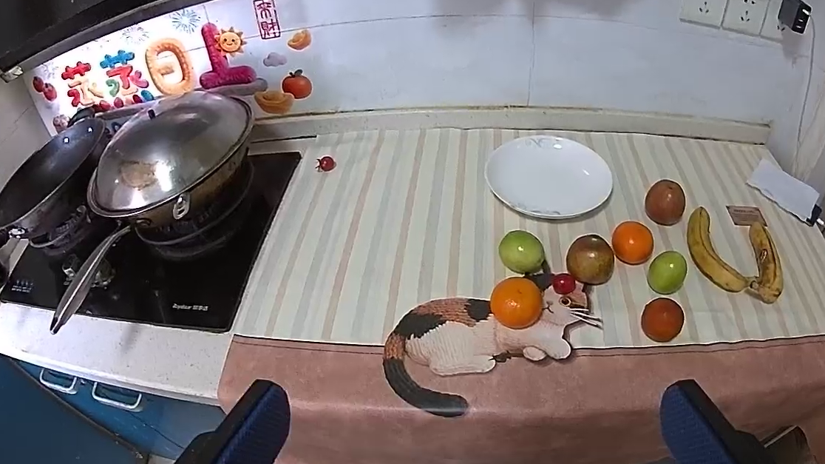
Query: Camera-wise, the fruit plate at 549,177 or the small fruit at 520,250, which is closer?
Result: The small fruit is closest.
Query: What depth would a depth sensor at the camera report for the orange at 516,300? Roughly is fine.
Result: Close to 22 inches.
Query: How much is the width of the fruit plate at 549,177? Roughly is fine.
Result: 8 inches, roughly.
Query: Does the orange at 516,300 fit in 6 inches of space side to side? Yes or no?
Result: yes
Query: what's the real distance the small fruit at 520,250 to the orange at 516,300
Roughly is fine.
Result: Approximately 3 inches.
